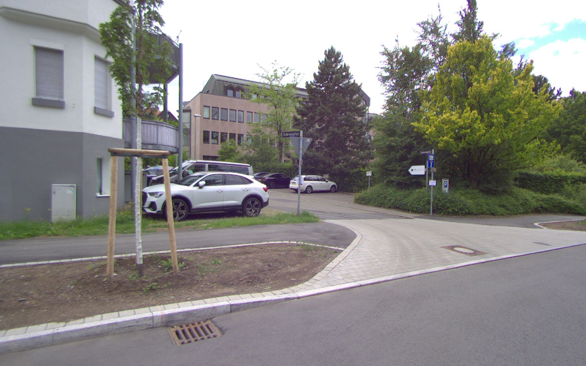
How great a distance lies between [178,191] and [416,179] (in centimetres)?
1334

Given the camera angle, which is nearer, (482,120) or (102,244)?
(102,244)

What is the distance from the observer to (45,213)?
8.76 meters

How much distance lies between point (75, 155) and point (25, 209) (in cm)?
179

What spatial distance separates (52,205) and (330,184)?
72.4ft

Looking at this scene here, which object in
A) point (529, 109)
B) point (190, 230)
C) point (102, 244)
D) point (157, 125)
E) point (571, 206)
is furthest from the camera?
point (571, 206)

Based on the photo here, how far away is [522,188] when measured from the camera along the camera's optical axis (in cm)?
2032

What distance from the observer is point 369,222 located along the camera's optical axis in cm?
1088

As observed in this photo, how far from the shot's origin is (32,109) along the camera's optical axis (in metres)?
8.65

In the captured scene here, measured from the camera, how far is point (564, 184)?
20.2 m

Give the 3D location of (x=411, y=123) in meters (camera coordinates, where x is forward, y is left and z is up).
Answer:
(17.40, -6.38, 3.07)

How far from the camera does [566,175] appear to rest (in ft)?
71.3

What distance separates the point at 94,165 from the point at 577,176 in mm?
27820

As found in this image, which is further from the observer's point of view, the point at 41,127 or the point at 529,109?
the point at 529,109

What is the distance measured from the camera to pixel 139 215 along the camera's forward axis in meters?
9.69

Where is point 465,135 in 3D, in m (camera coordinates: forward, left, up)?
(15.61, -8.40, 2.23)

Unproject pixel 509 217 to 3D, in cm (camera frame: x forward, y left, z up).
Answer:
(1442, -979, -150)

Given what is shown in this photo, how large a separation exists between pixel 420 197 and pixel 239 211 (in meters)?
9.48

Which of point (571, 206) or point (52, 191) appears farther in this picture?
point (571, 206)

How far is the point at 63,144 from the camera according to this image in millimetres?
8876

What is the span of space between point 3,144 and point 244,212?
667 centimetres

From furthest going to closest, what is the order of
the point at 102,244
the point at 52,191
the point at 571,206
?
the point at 571,206 > the point at 52,191 > the point at 102,244

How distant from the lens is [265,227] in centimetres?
883
